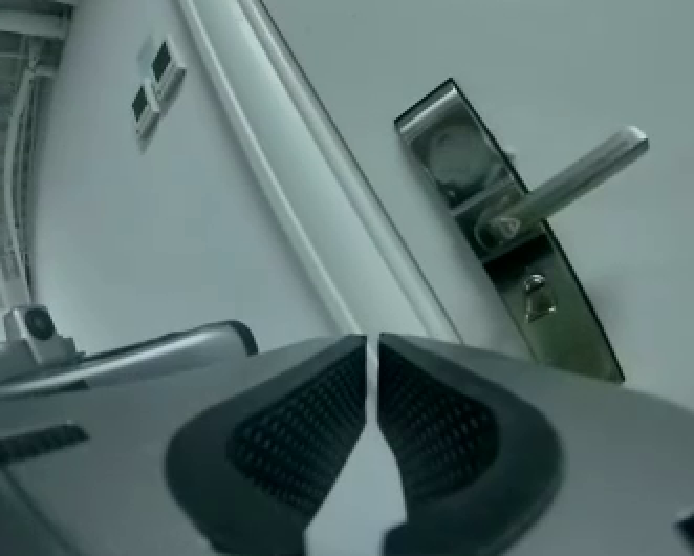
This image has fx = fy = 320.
Prompt: At what distance from the camera does the small stub at x=537, y=303 appear? Give it in m. Leave out the unit.
Response: 0.259

Prompt: Which is the more distant of the spot at pixel x=152, y=32 and the spot at pixel x=319, y=242?
Response: spot at pixel x=152, y=32

Prompt: How long would a straight line from the small stub at x=537, y=303 to the spot at pixel x=319, y=242 be? Give it in m. Leave out the unit.
Response: 0.223

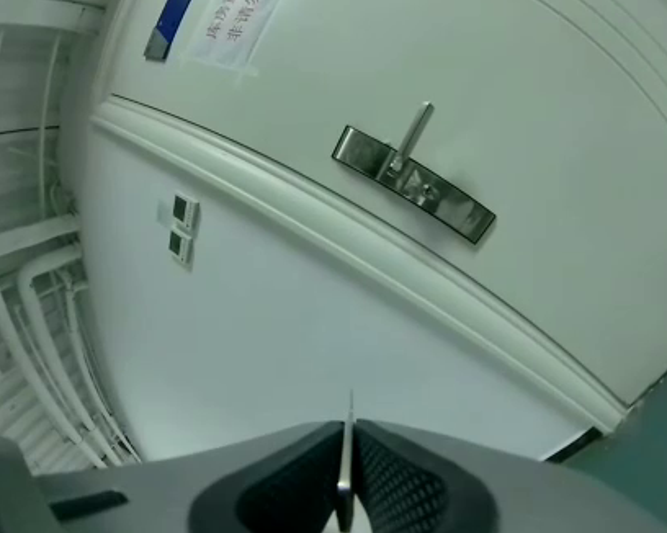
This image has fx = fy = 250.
Prompt: At what distance from the camera does the spot at pixel x=193, y=180 appear? Give it in m. Leave out the unit.
Response: 0.602

Prompt: Which is the more distant of the spot at pixel x=214, y=129 and the spot at pixel x=367, y=393?
Response: spot at pixel x=367, y=393

Prompt: How long would a straight line from the spot at pixel x=272, y=456 to the spot at pixel x=367, y=393 be? Give it in m. Leave out the unit.
Response: 0.654

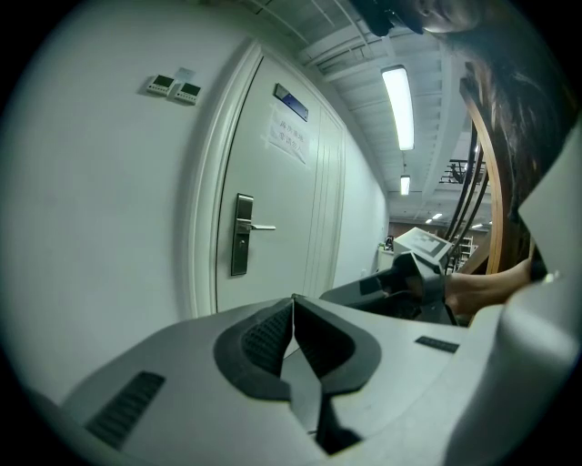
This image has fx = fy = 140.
Prompt: At what distance from the camera does the lock plate at x=241, y=235 appear? Give it in m. Leave out the unit.
Response: 0.523

Prompt: Which is the more distant of the spot at pixel x=398, y=175 and the spot at pixel x=268, y=308?
Response: spot at pixel x=398, y=175

Prompt: How long would a straight line from the spot at pixel x=268, y=308 to the lock plate at x=241, y=235 be? Give it in m. Leave out the unit.
Response: 0.474

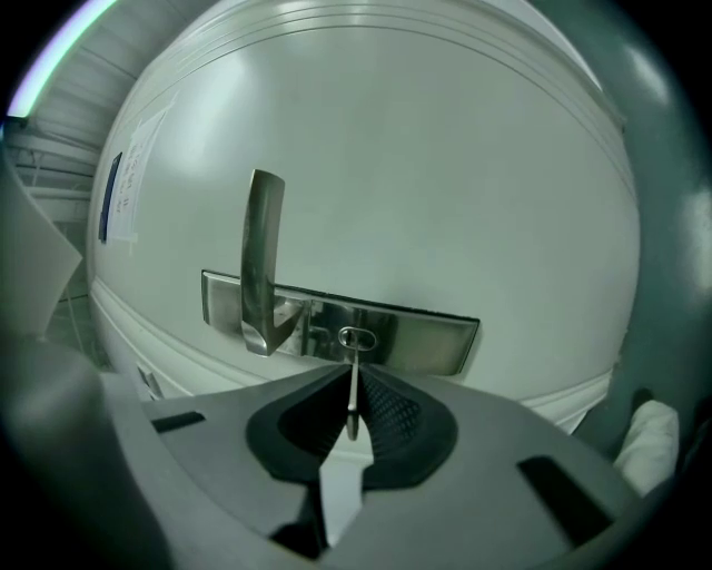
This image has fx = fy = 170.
Prompt: At what distance from the camera does the spot at pixel x=372, y=331 appear? Give it in m. Leave out the unit.
Response: 0.155

Prompt: Which is the more distant of the spot at pixel x=278, y=199 and the keyhole at x=356, y=337?
Response: keyhole at x=356, y=337

Prompt: How long would a straight line from the spot at pixel x=372, y=331 to the keyhole at x=356, y=337 be? Give it in m. Leave out the unit.
Response: 0.016

